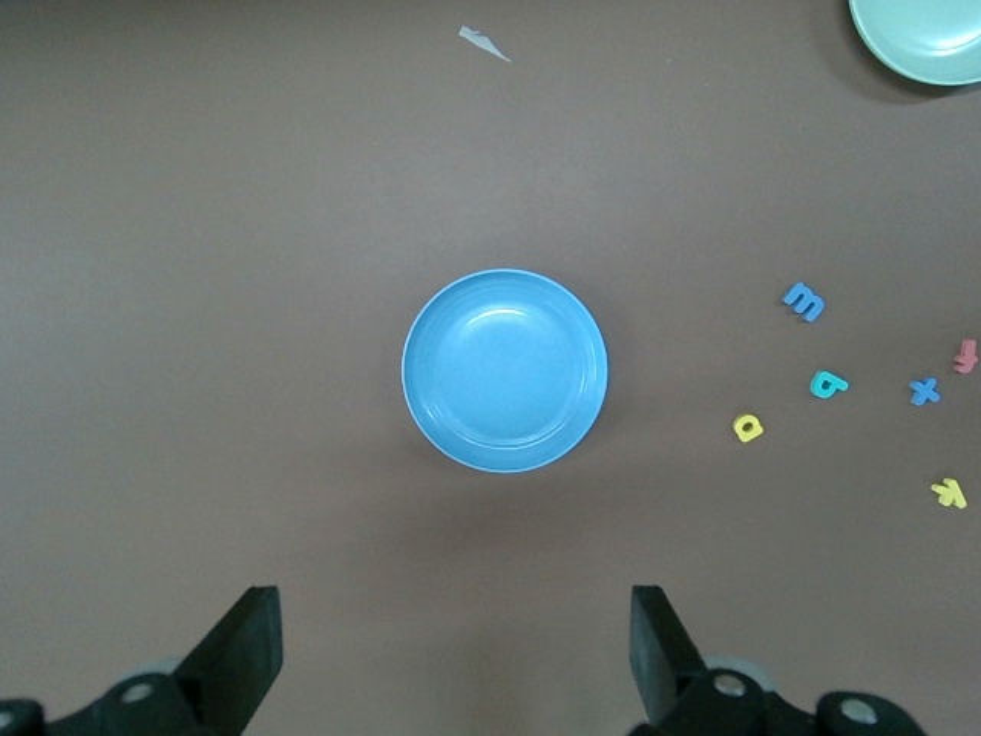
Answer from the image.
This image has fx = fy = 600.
Need to align with the blue plate at (505, 370): what's my horizontal and vertical correction in centimetres? Leave out the unit. Use signs: + is right and up.
1.9, 2.9

Does the TCP fall short of the blue plate at (505, 370) after 69 centimeters along its heading? (yes/no)
No.

